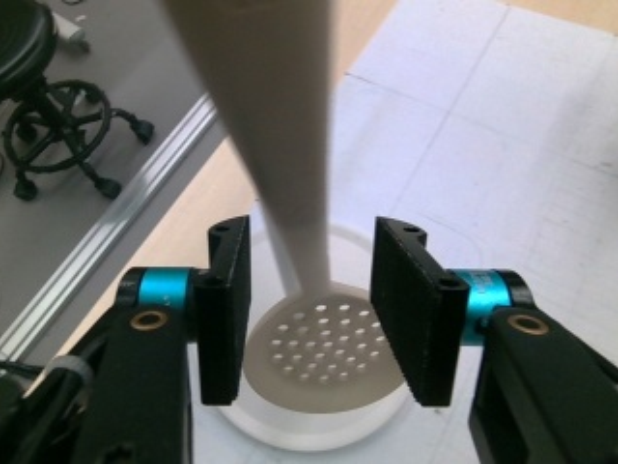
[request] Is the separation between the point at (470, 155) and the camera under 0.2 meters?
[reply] No.
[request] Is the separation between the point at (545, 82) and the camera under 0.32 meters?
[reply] No.
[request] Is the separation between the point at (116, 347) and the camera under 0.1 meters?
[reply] Yes.
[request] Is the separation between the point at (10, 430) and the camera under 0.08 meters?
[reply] Yes.
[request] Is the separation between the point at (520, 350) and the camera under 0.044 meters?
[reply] No.
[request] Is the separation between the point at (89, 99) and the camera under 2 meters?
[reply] Yes.
